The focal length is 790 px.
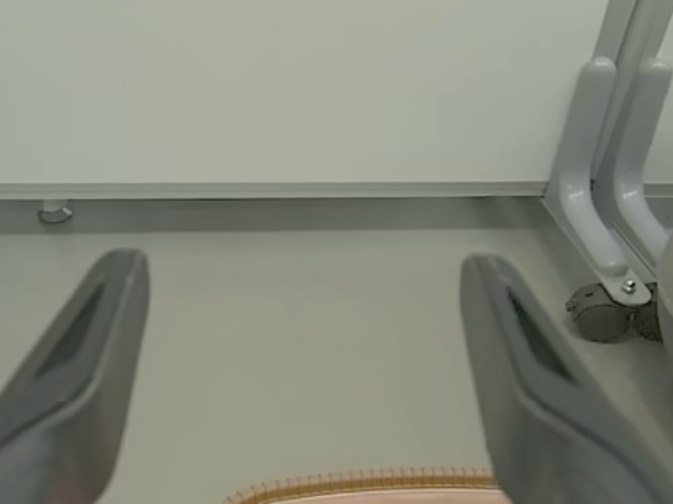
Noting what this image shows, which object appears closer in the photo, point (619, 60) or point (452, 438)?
point (452, 438)

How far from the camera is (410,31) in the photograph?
31.46 inches

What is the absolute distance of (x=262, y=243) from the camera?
36.10 inches

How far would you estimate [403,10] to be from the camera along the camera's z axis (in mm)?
785

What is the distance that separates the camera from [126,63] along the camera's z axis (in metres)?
0.761

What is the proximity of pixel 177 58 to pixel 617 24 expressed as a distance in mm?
460

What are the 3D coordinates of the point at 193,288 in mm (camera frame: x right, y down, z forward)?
(-153, 39, 837)

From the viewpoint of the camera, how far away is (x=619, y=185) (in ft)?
3.050

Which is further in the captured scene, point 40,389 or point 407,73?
point 407,73

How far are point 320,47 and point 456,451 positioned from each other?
0.412 metres

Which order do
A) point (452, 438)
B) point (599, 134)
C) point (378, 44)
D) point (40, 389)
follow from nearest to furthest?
1. point (40, 389)
2. point (452, 438)
3. point (378, 44)
4. point (599, 134)

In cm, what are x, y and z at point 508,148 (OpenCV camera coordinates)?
(19.5, -11.8, 90.7)

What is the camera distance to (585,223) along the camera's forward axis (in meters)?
0.879

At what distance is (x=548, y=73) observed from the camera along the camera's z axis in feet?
2.811

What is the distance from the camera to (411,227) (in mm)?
970

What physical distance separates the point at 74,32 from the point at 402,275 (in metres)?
0.433

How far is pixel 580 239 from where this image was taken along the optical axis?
2.843ft

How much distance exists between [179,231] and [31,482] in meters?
0.859

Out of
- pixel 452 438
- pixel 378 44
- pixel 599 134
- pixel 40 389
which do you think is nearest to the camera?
pixel 40 389

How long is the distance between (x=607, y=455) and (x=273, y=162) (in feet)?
2.614

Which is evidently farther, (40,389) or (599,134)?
(599,134)

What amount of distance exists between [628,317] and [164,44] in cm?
54.3

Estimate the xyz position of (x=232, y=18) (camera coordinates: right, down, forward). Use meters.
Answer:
(-0.101, -0.228, 0.755)
